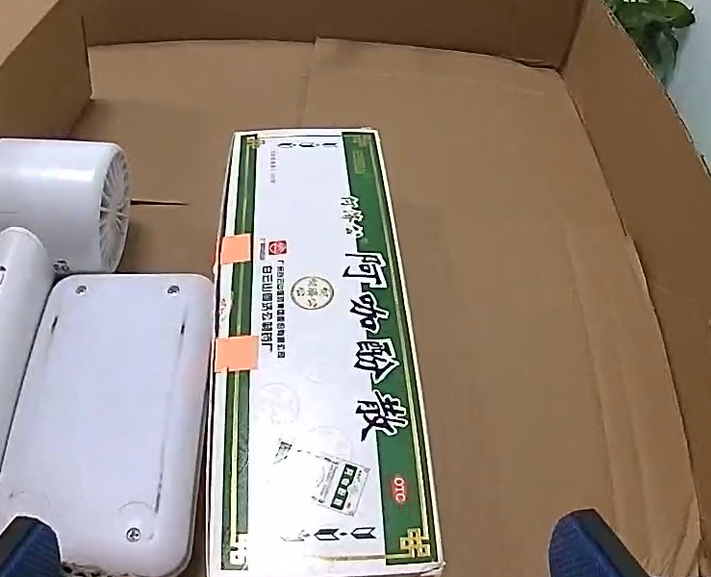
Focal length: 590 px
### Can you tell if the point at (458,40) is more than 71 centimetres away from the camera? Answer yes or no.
No.

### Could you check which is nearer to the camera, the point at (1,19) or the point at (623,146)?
point at (1,19)

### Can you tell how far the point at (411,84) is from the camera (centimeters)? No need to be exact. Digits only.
35

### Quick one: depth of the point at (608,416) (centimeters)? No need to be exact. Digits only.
22

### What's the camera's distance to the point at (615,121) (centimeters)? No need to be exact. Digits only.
30

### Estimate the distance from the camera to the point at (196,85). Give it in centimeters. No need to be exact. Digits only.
33

